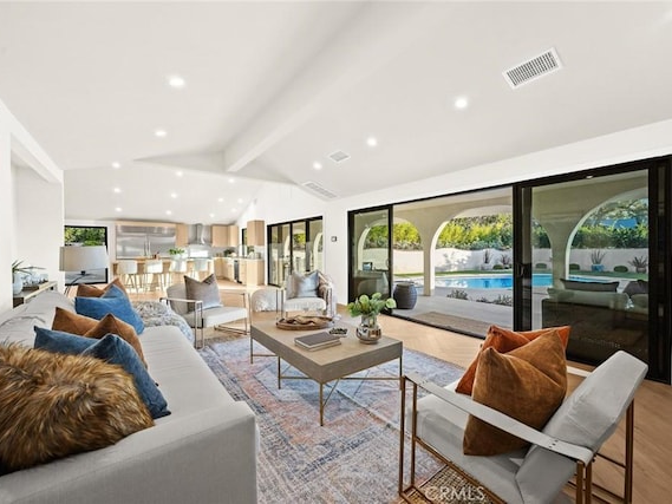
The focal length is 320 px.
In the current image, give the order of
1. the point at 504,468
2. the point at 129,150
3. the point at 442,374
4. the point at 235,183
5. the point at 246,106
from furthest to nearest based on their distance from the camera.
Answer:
the point at 235,183 → the point at 129,150 → the point at 246,106 → the point at 442,374 → the point at 504,468

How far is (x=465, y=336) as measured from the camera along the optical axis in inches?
164

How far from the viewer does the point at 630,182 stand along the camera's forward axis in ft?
9.22

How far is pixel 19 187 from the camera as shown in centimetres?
457

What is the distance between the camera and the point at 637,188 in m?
2.77

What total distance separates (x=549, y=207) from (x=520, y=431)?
303 centimetres

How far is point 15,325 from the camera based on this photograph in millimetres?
1883

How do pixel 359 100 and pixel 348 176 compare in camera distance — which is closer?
pixel 359 100

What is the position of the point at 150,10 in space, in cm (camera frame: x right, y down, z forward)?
(-105, -138, 186)

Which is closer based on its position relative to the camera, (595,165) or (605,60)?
(605,60)

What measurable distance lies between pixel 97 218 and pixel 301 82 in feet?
31.1

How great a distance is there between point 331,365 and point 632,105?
3198 millimetres

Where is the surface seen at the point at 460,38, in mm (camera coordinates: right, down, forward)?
(948, -1623, 2375)

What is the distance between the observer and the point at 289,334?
9.05ft

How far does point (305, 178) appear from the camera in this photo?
5.91m

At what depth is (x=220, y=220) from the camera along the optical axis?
37.2ft

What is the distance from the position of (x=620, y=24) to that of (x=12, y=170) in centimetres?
661

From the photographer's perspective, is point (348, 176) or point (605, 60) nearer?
point (605, 60)

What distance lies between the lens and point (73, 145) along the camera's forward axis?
3.92 m

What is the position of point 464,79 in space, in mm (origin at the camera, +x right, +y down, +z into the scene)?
(1133, -1508, 2734)

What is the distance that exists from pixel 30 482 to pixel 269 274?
8.77 metres

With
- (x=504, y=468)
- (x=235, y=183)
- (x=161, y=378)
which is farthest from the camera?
(x=235, y=183)

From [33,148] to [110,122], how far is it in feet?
2.69
